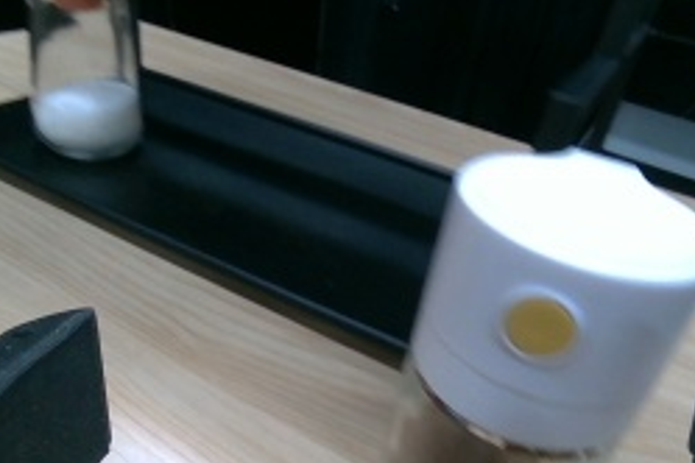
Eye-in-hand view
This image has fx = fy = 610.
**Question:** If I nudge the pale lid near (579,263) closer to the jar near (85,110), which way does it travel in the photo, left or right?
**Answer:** left

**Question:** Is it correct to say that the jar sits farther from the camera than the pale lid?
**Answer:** yes

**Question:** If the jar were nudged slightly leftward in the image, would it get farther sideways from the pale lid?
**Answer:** yes

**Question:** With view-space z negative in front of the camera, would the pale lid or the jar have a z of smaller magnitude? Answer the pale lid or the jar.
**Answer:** the pale lid

